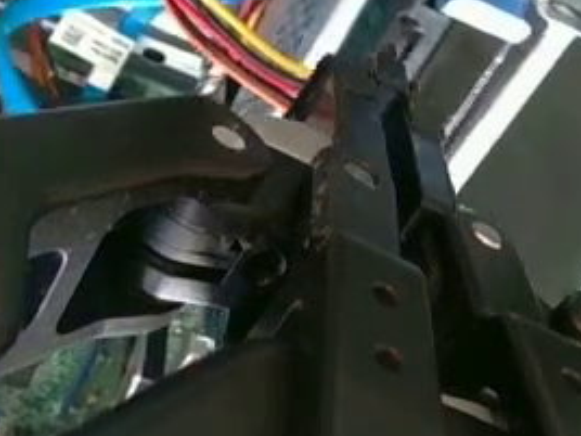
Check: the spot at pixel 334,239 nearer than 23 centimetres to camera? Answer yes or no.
Yes.
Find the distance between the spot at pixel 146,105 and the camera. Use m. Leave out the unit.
0.109
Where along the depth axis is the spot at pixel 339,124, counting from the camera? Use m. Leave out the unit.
0.133
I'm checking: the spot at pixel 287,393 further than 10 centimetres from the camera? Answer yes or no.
No.
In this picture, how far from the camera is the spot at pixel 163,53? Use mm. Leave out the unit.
324
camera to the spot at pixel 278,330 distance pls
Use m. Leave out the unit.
0.094
